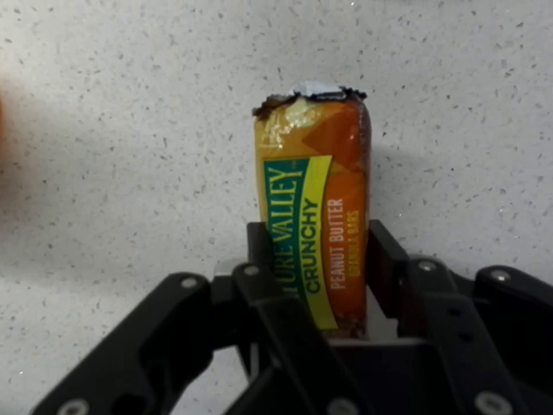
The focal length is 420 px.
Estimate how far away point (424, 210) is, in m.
0.228
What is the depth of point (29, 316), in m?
0.260
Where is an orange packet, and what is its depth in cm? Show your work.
Position in the image: (309, 173)
Edge pixels: (260, 211), (368, 211)
Size in the image = 368 − 260 = 108 px
Real size ≈ 3.8 cm
Depth = focal length × real size ÷ size in the image = 420 × 3.8 ÷ 108 = 14.8 cm
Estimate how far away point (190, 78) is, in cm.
21.8
